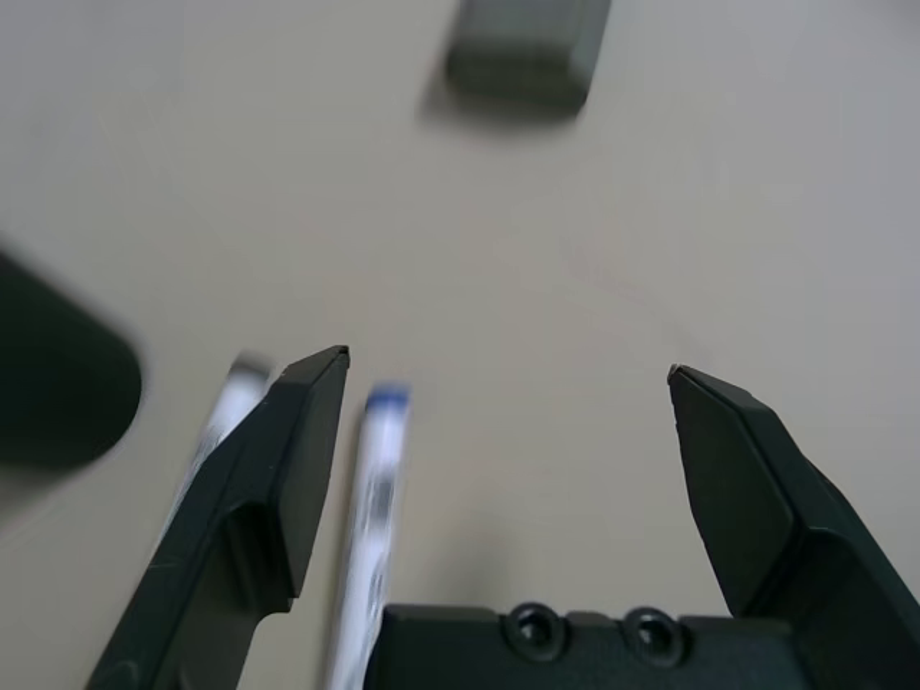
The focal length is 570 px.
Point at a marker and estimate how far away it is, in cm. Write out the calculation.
Pixel: (365, 575)
Endpoints: (350, 535), (391, 541)
Span in pixels = √((391 − 350)² + (541 − 535)²) = 41 px
Physical span ≈ 1.5 cm
Depth = focal length × physical span ÷ span in pixels = 570 × 1.5 ÷ 41 = 20.9 cm
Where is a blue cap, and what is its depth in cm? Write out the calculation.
Pixel: (384, 394)
Endpoints: (368, 397), (408, 395)
Span in pixels = √((408 − 368)² + (397 − 395)²) = 40 px
Physical span ≈ 1.5 cm
Depth = focal length × physical span ÷ span in pixels = 570 × 1.5 ÷ 40 = 21.4 cm
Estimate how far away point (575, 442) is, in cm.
20.2
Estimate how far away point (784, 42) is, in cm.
25.6
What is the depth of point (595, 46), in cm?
25.0
